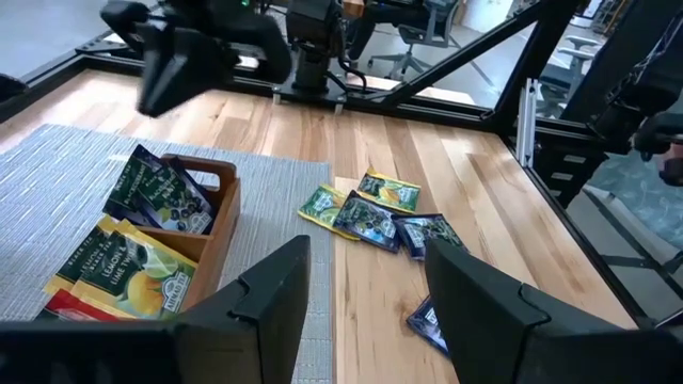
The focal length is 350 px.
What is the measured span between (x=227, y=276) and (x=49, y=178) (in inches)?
9.17

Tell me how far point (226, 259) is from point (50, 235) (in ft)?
0.519

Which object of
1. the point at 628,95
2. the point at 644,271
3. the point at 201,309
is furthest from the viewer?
the point at 644,271

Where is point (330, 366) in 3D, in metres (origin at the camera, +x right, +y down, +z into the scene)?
(-0.011, 0.133, 0.267)

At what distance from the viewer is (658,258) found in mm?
1983

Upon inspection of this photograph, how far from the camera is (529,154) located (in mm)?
585

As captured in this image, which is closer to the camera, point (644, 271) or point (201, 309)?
point (201, 309)

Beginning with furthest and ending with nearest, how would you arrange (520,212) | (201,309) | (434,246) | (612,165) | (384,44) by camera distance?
(384,44) → (612,165) → (520,212) → (434,246) → (201,309)

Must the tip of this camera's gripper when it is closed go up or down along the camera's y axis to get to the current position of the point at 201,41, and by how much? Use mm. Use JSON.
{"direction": "up", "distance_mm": 148}

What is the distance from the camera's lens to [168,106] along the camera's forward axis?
0.304 meters

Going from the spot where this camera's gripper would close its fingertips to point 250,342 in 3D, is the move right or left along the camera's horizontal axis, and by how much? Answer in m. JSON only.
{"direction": "left", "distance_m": 0.025}

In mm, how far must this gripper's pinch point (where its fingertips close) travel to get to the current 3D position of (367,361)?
203

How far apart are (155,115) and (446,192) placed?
362 mm

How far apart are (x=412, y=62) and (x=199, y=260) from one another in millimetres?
3547

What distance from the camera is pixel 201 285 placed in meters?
0.255

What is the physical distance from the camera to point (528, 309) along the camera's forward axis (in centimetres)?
6.3

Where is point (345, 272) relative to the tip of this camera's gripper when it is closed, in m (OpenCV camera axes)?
(-0.009, 0.058, 0.232)

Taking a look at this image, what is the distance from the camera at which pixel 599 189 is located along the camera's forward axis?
8.166 ft

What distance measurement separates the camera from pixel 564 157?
687 millimetres

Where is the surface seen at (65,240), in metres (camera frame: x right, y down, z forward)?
(-0.252, 0.041, 0.309)

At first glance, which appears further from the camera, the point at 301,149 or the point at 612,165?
the point at 612,165

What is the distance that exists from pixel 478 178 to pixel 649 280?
78.42 inches

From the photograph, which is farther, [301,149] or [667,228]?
[667,228]

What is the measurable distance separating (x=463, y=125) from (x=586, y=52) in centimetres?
295.9

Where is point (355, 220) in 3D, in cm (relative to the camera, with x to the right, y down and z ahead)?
(1.3, 2.9, 39.2)

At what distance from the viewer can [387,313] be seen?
0.314m

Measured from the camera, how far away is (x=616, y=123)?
66.5 cm
